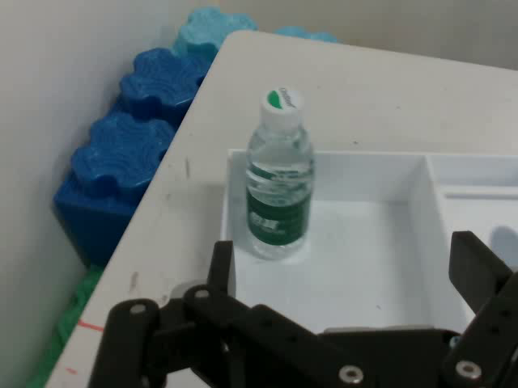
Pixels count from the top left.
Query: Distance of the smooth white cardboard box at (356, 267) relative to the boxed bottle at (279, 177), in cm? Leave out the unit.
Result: 14.5
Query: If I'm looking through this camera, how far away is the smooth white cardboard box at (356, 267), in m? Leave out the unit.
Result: 0.481
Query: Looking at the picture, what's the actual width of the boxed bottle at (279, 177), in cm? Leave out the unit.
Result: 5.8
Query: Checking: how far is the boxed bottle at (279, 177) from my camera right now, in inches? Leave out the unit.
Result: 15.6
